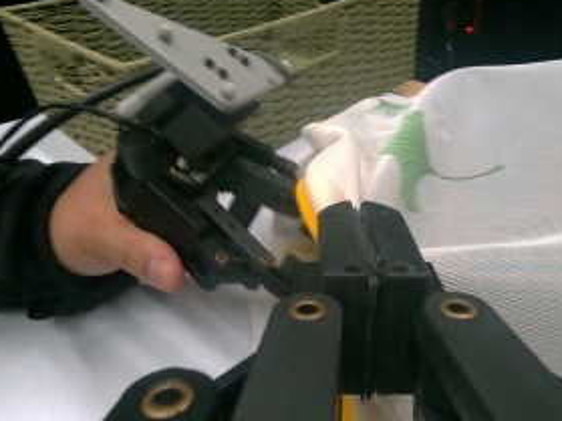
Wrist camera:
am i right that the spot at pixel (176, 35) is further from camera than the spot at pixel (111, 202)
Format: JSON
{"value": false}
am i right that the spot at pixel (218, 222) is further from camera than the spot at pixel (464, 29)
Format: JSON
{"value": false}
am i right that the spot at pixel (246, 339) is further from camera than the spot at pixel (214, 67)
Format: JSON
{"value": true}
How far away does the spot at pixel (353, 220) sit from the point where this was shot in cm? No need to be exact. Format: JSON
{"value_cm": 11}
